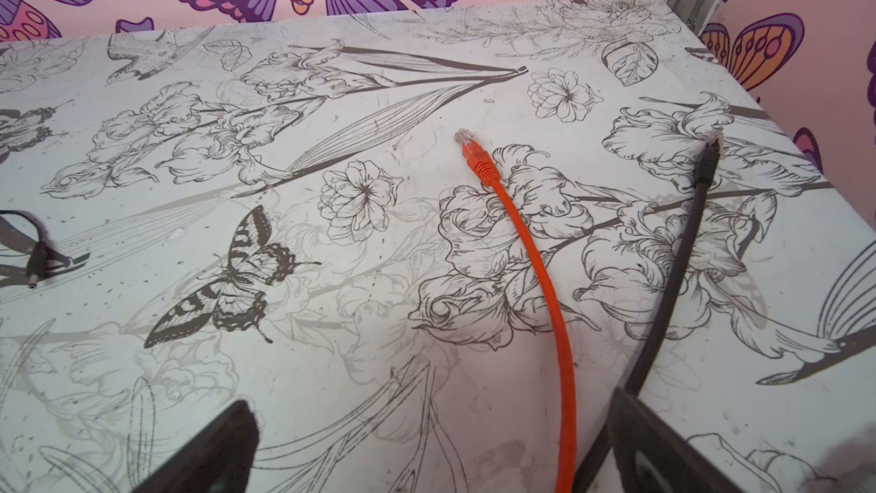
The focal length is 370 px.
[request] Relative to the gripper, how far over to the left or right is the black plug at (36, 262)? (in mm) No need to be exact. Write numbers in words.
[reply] two hundred thirty-four millimetres to the left
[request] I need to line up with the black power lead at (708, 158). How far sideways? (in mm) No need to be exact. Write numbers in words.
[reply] one hundred eighty millimetres to the right
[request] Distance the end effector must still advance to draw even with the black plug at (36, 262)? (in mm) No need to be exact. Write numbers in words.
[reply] one hundred twenty-three millimetres
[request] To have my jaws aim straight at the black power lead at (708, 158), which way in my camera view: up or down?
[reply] up
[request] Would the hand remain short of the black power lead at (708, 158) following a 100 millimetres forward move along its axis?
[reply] yes
